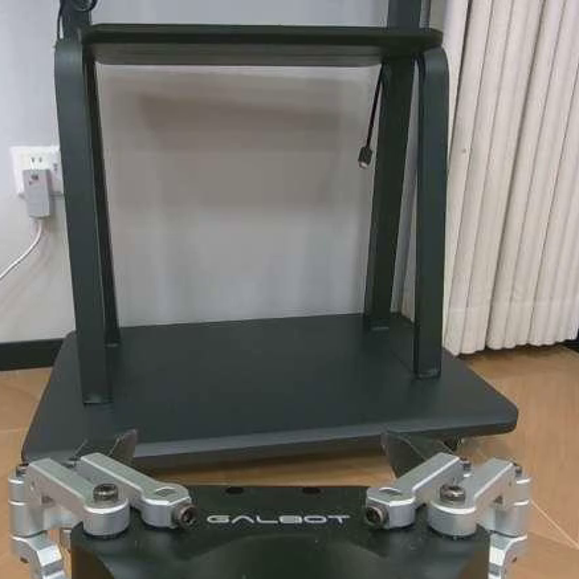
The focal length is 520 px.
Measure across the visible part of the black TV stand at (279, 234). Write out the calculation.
True size ≈ 55.3 cm
Edges: (269, 454), (290, 27)
Apparent size = sqrt((290 - 269)^2 + (454 - 27)^2) = 428 px
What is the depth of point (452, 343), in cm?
104.7
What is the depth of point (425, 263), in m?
0.795
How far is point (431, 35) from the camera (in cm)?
67.5
